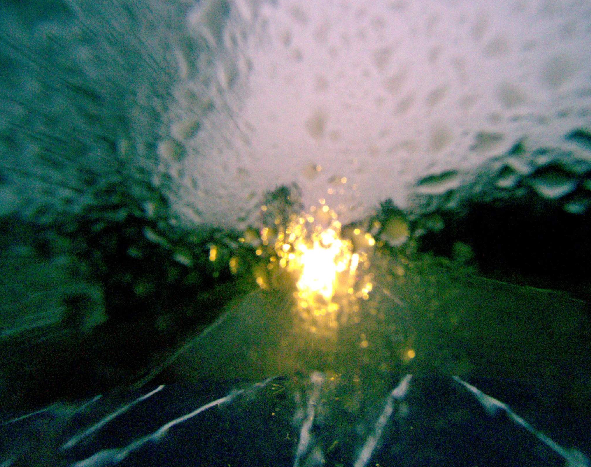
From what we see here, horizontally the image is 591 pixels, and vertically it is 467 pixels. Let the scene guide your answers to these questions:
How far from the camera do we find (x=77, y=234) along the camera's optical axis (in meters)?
6.87

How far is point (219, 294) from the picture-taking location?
8438 mm

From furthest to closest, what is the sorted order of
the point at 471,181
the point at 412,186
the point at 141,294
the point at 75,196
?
1. the point at 412,186
2. the point at 471,181
3. the point at 141,294
4. the point at 75,196

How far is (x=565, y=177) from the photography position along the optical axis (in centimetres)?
1078

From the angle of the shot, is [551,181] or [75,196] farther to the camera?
[551,181]

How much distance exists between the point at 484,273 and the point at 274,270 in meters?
10.1

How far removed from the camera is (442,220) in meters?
22.5

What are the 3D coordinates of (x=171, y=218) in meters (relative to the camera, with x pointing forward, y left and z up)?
(9.05, 3.94, 0.45)

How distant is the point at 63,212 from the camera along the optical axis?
7086 mm

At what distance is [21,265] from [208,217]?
51.4 m

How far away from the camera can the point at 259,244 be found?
65.5 ft

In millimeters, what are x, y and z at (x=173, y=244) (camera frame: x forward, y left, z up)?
(9356, 4036, -378)

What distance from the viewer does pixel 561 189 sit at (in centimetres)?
1007

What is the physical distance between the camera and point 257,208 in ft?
123

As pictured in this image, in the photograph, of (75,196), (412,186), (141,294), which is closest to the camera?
(75,196)

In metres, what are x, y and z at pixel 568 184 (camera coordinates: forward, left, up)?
(11.10, -12.58, 2.24)

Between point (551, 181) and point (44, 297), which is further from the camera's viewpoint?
point (44, 297)

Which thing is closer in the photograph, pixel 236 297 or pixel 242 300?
pixel 242 300

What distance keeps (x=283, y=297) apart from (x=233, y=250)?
27.2 ft

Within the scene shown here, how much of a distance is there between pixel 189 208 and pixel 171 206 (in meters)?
0.96

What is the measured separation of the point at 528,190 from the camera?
14.1 metres

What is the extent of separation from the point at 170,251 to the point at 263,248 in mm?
11542

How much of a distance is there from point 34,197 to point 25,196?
0.66ft
